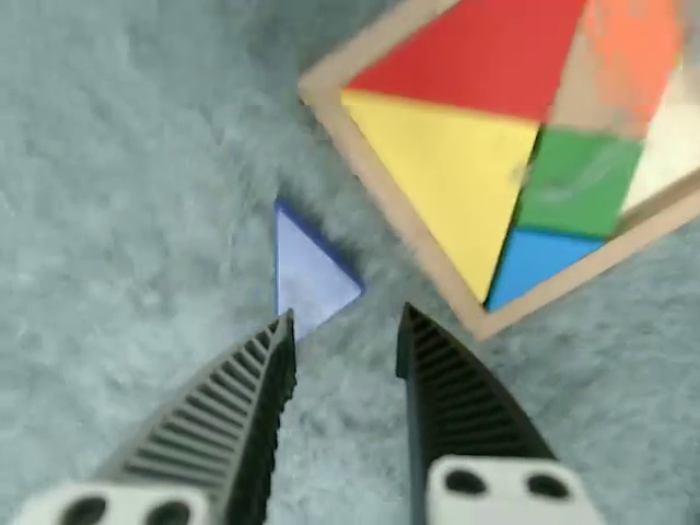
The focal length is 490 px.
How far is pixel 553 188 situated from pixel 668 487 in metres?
0.173

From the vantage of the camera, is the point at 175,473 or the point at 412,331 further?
the point at 412,331

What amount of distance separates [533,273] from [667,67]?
0.261 ft

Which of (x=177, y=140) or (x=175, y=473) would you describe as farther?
(x=177, y=140)

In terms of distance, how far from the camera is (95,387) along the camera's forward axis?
0.210 m

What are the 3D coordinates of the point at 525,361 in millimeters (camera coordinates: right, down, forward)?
(75, 41, 210)

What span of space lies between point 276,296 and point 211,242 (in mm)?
32

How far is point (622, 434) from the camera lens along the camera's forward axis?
0.744ft

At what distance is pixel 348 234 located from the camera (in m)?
0.187

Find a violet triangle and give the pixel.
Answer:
[308, 275]

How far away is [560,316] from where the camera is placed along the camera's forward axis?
20.3 cm

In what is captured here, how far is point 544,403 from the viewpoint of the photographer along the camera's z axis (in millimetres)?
219

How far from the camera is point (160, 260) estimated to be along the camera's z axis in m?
0.189

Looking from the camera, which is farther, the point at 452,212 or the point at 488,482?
the point at 452,212

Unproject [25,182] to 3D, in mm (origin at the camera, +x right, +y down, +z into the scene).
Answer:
(-117, -30, 179)

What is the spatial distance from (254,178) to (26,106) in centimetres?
8.0

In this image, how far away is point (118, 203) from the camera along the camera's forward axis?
0.182 meters

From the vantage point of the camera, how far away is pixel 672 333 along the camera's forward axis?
0.678ft
